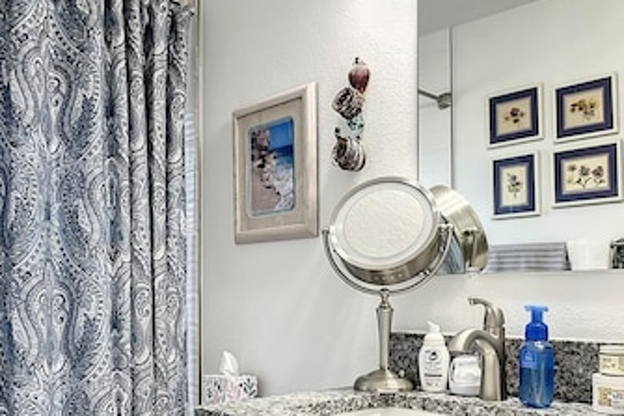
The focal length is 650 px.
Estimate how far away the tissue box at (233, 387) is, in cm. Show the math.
Endpoints: (201, 389), (258, 389)
Actual size ≈ 16.7 cm
Apparent size = 258 − 201 = 57 px
Depth = focal length × actual size / apparent size = 650 × 16.7 / 57 = 190.4 cm
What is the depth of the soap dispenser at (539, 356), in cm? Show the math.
Endpoints: (537, 305), (537, 409)
Actual size ≈ 19.9 cm
Apparent size = 409 − 305 = 104 px
Depth = focal length × actual size / apparent size = 650 × 19.9 / 104 = 124.4 cm
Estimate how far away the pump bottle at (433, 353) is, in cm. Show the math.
Endpoints: (433, 323), (433, 393)
Actual size ≈ 15.4 cm
Apparent size = 393 − 323 = 70 px
Depth = focal length × actual size / apparent size = 650 × 15.4 / 70 = 143.0 cm
